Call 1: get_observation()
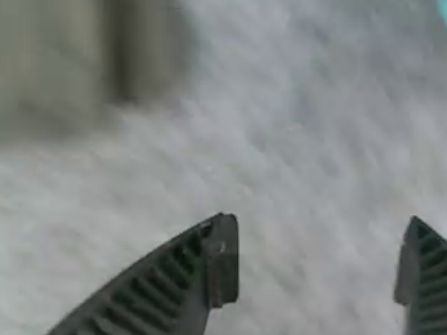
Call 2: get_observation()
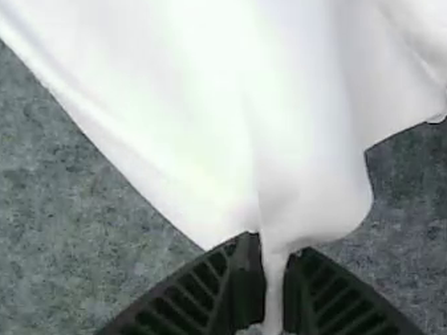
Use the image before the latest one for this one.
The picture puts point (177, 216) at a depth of 18.8cm.
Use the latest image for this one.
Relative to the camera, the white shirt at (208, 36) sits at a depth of 14.6cm.
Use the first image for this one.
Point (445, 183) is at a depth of 18.8cm.
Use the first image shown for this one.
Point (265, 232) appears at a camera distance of 19.0cm.
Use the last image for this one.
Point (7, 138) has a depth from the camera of 18.1cm.
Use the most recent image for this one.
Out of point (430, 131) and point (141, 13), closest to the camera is point (141, 13).
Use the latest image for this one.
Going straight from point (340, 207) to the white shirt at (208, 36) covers 5.2cm.
